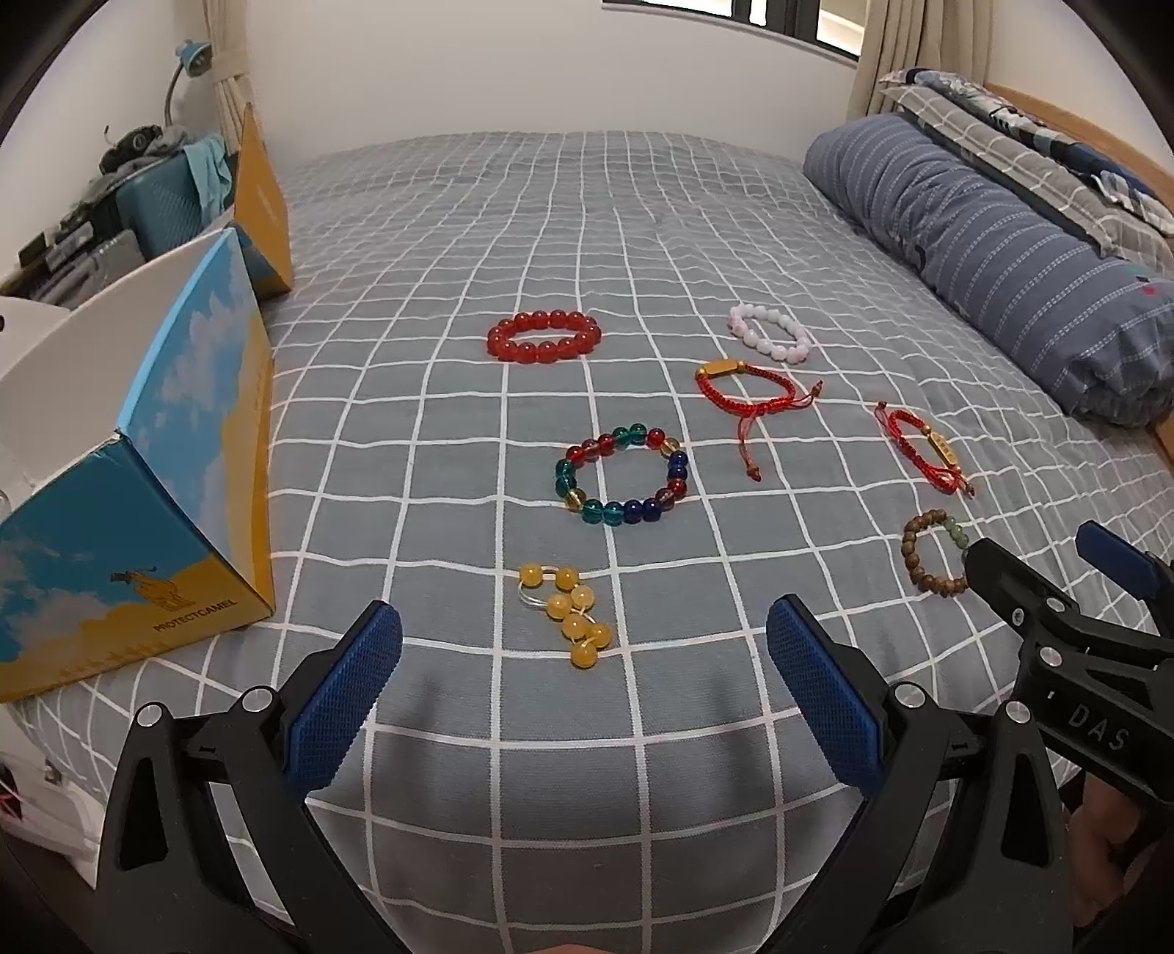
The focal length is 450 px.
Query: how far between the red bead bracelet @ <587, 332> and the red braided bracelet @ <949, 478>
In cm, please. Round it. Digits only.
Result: 28
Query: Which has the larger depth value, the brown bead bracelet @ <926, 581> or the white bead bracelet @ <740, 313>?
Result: white bead bracelet
